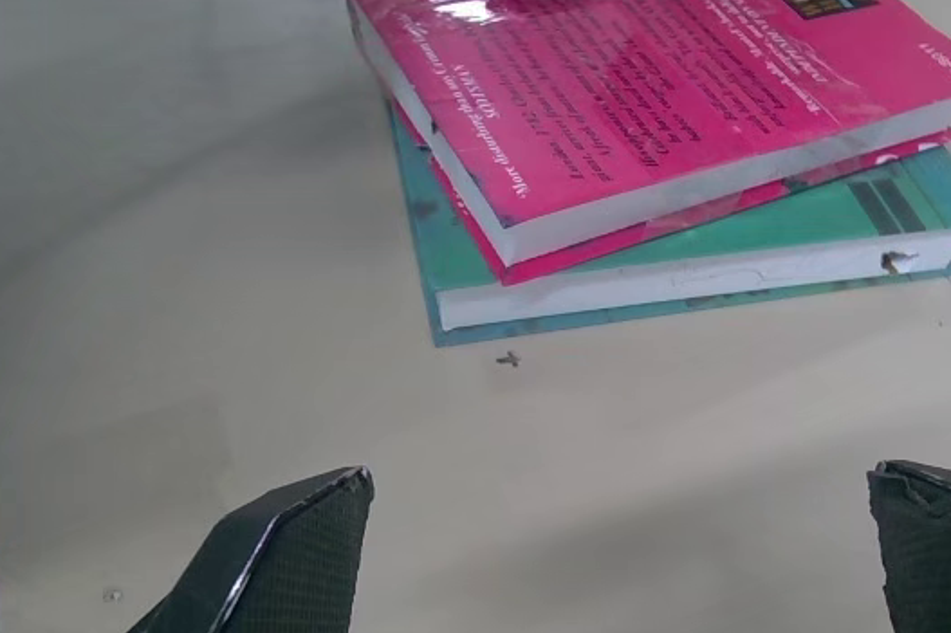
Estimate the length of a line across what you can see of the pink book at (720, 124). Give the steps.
Real size ≈ 23.1 cm
Endpoints: (415, 124), (948, 124)
Size in the image = 948 − 415 = 533 px
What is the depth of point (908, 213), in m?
0.304
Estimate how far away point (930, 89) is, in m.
0.298
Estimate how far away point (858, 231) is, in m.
0.295
